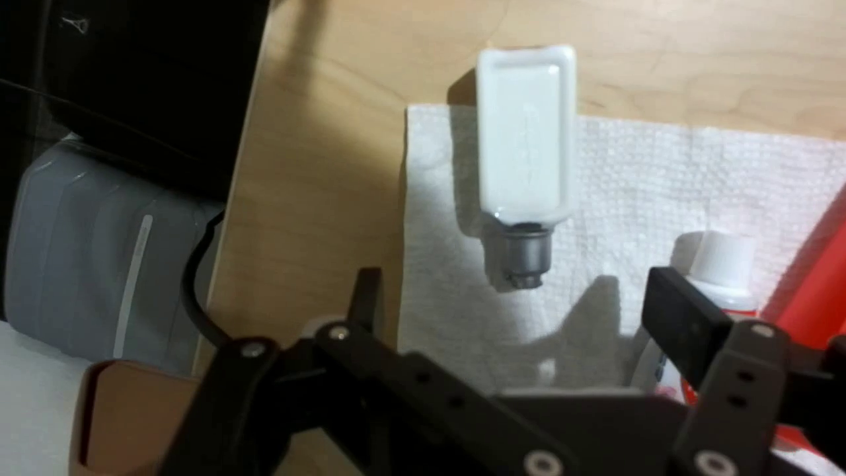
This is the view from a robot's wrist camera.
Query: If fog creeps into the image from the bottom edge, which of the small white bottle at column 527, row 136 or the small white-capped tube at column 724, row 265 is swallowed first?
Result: the small white-capped tube
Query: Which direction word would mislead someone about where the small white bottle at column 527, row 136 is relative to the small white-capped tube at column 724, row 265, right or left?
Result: right
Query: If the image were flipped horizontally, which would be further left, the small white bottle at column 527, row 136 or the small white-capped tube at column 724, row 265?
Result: the small white-capped tube
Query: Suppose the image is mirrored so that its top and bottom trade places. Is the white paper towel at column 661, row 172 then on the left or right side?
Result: right
